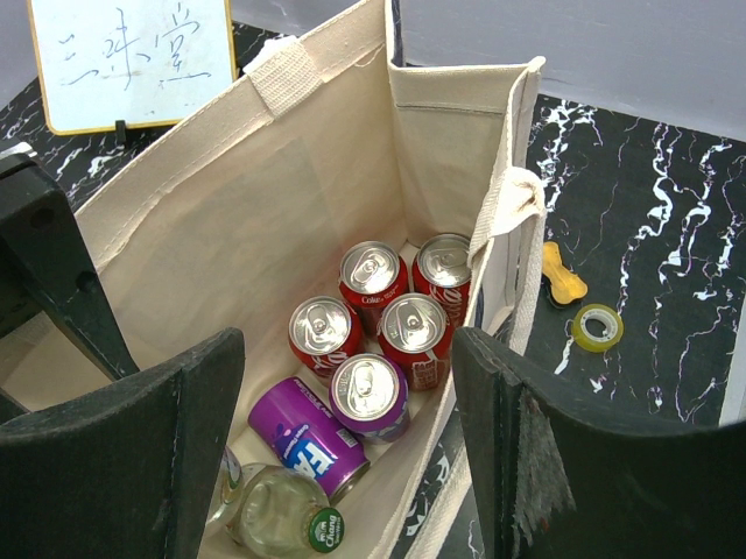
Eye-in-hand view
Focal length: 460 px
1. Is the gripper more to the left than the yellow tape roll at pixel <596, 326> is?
Yep.
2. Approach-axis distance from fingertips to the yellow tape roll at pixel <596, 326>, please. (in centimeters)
18.2 centimeters.
